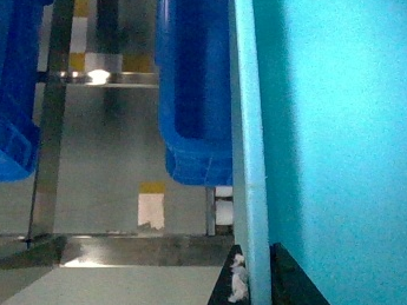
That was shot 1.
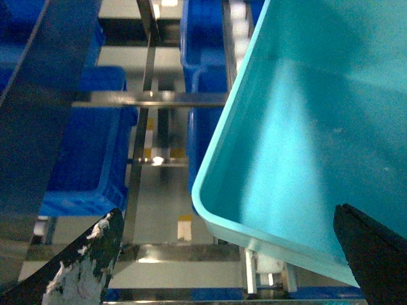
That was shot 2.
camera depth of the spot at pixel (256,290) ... 21.4 cm
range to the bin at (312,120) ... 27.3 cm
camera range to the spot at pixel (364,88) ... 30.1 cm
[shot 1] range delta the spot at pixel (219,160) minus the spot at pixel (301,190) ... 26.7 cm
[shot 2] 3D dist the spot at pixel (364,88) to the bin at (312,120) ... 8.9 cm
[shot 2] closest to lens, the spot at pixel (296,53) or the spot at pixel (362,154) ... The spot at pixel (362,154)
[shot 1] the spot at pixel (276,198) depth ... 19.0 cm
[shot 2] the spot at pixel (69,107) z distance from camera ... 31.0 cm
